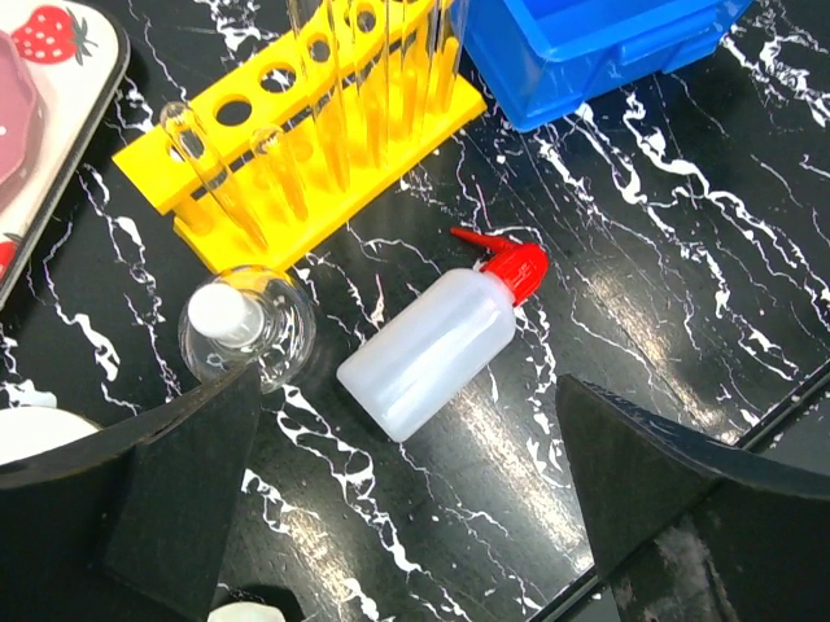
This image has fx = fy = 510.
When the bottle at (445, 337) and the red cap at (520, 264) are compared, the object farther from the robot's fingertips is the red cap.
The sideways direction that takes the gripper away from the test tube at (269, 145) is right.
Along the image's vertical axis, the test tube is displaced from the red cap at (520, 264) in this direction: up.
